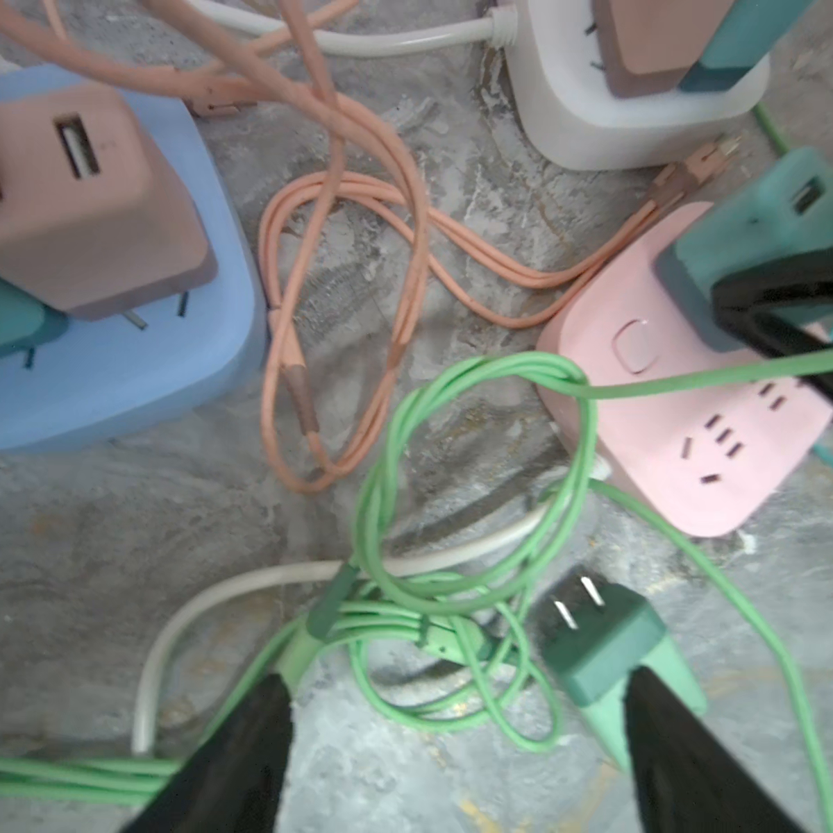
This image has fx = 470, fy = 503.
Operator: To centre the plug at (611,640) by extending the frame, which side should I extend, left or right?
a. left b. right
Robot: b
Operator: Suppose I mirror this picture across its vertical axis. Would the plug then appear on the right or left?
a. right b. left
Robot: b
Operator: If the gripper's lateral error is its position minus the socket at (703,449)'s, with leftward positive in the camera view, is that error negative or positive?
a. negative b. positive
Robot: b
Operator: If you crop this photo a little at a time from the top edge, which of the plug or the socket gets cut off first?
a. the socket b. the plug
Robot: a
